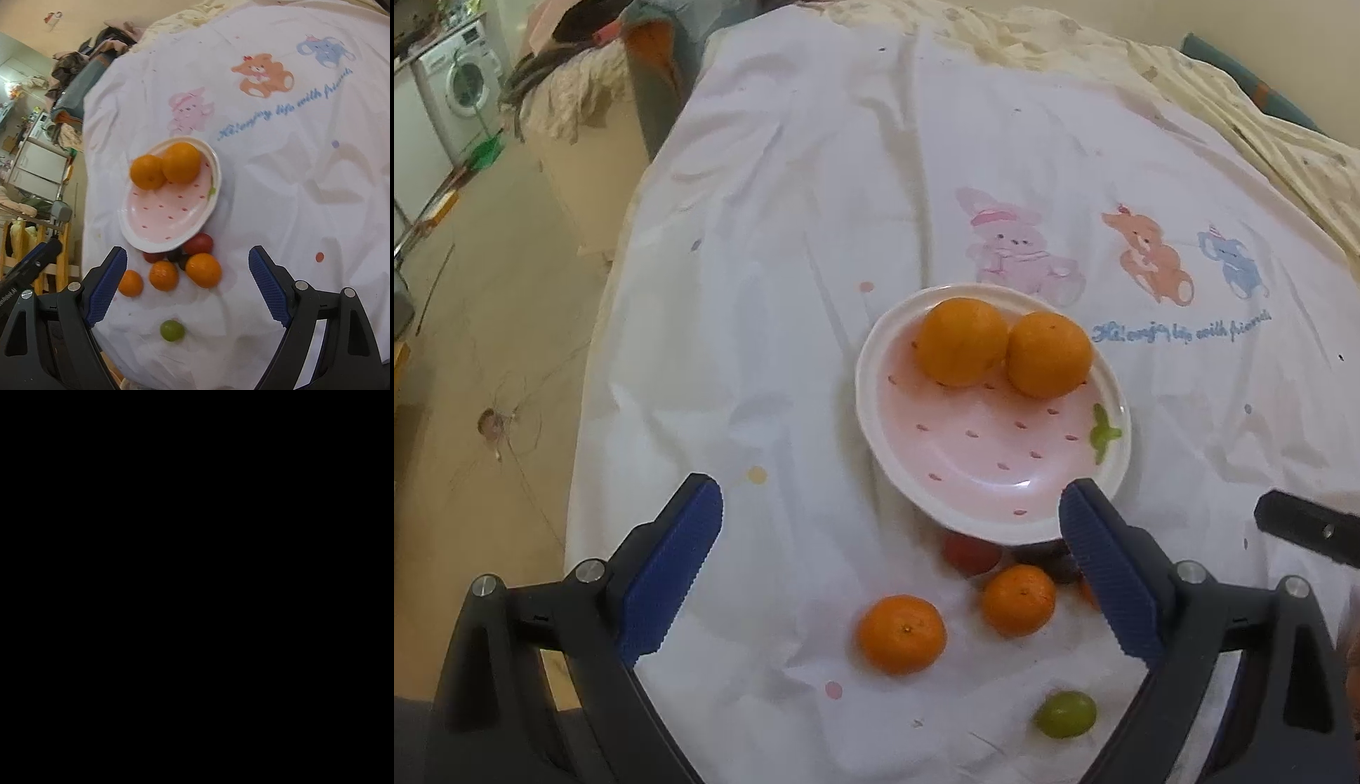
range to the pink plate at pixel 1028,472 (millimetres) = 276
the white sheet at pixel 817,206 minus the point at 948,591 depth (millimetres) = 129
depth to the pink rabbit at pixel 1010,251 (millimetres) = 370
distance from camera to the point at 990,587 (millimetres) = 222
the point at 980,179 depth (millimetres) = 419
